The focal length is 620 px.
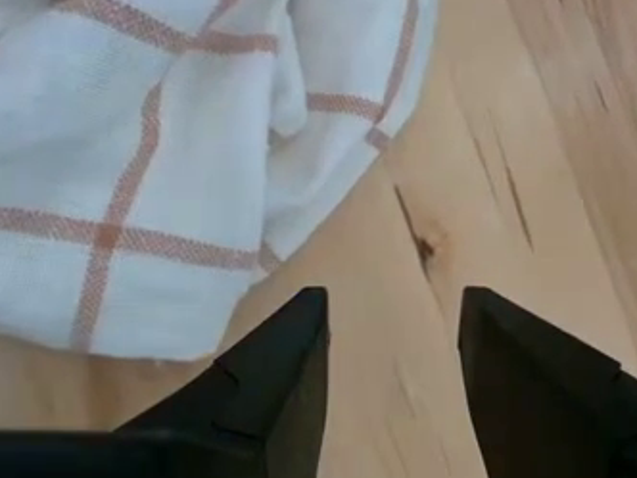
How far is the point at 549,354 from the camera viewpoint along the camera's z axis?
0.255 ft

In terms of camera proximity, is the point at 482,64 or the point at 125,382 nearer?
the point at 125,382

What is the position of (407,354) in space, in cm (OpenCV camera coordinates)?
(3.5, 4.4, 24.3)

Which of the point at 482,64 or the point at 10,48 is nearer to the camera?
the point at 10,48

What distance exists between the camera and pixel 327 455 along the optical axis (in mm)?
227

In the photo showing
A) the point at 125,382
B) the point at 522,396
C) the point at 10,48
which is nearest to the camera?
the point at 522,396

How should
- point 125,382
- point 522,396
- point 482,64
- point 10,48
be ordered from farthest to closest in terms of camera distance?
point 482,64 → point 125,382 → point 10,48 → point 522,396

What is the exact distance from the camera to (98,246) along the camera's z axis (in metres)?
0.18

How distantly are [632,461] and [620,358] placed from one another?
0.802ft

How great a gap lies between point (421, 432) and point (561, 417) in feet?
0.59

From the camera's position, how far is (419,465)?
238mm

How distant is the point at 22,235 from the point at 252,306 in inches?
3.28

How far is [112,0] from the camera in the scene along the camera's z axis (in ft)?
0.56

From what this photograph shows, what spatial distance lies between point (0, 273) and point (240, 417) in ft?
0.45

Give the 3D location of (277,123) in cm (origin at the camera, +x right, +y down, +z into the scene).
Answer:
(-1.4, -3.8, 20.6)

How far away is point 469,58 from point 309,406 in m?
0.23

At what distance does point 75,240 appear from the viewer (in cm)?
18.0

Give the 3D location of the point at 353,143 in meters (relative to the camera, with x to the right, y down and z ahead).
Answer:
(0.013, -0.035, 0.223)

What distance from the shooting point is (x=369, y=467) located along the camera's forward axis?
0.23 m

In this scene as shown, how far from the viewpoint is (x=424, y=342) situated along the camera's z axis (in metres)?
0.25

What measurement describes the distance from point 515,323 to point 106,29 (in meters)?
0.14

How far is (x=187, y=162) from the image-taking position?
18.9 cm

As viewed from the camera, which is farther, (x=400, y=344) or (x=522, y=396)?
(x=400, y=344)
